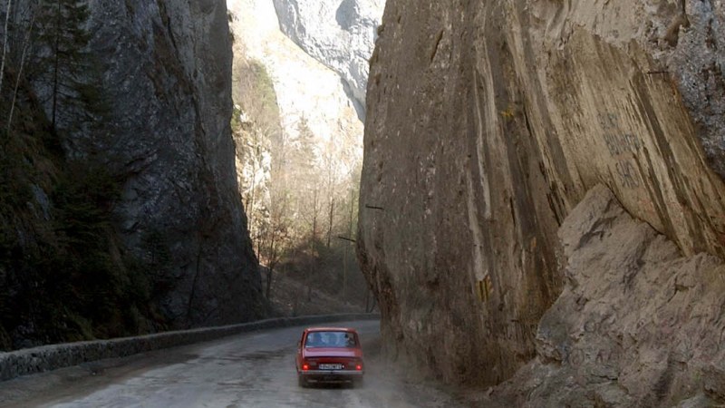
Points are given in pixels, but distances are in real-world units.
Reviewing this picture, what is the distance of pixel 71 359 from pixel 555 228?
12.2 meters

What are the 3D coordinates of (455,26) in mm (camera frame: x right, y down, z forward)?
(2353, -4487, 21156)

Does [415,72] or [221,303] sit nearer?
[415,72]

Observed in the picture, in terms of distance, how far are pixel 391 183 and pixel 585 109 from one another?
1444cm

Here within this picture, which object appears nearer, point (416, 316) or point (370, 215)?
point (416, 316)

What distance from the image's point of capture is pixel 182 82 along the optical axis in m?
45.3

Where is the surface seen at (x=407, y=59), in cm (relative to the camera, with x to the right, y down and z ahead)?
(140, -452, 2611)

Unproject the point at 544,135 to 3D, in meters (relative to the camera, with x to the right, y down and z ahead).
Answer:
(3.31, -1.25, 15.23)

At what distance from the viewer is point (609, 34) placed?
1097 cm

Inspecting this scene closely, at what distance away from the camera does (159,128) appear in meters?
41.6

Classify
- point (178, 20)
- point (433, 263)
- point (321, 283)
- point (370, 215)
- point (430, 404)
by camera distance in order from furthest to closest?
point (321, 283), point (178, 20), point (370, 215), point (433, 263), point (430, 404)

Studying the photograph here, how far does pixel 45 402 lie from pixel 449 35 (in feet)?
42.9

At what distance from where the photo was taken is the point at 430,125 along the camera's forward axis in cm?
2297

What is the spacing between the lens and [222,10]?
56562 millimetres

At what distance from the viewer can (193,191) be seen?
44000 millimetres

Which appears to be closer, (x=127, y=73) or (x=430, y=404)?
(x=430, y=404)

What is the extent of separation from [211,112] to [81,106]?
15750 millimetres

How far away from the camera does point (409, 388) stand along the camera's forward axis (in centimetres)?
2056

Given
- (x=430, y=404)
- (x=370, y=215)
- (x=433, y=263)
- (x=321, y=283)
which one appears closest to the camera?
(x=430, y=404)

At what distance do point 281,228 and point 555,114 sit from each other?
5861 cm

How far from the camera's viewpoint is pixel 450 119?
2102cm

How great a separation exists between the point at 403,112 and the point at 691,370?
16893 millimetres
